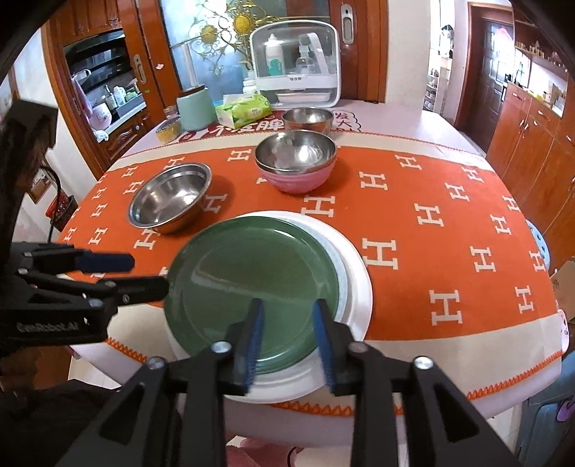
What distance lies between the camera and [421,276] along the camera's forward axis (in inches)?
8.92

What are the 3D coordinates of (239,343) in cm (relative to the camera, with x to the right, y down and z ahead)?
(-1.9, 4.4, 7.9)

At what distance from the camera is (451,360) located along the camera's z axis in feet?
0.51

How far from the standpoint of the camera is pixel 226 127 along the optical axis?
0.56 metres

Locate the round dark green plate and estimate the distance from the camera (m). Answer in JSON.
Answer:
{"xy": [251, 284], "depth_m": 0.214}

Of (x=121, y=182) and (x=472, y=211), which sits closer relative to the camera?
(x=472, y=211)

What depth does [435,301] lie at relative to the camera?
20.4 cm

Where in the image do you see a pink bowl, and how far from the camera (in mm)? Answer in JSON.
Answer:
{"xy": [298, 179], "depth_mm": 284}

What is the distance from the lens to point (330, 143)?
0.31 meters

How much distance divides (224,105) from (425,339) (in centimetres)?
65.5

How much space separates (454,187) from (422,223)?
0.492 feet

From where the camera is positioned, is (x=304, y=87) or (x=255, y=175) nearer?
(x=255, y=175)

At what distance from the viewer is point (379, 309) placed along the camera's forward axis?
0.21m

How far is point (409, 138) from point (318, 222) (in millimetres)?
389

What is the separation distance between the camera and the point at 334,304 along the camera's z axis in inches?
7.53

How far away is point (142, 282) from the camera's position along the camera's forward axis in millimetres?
119

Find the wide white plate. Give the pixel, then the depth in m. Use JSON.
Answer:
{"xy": [355, 298], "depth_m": 0.202}

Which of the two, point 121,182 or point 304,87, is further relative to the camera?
point 304,87

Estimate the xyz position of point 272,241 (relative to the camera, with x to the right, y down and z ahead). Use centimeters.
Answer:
(-1.6, 0.8, 24.0)

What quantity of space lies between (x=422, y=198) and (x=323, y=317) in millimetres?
309
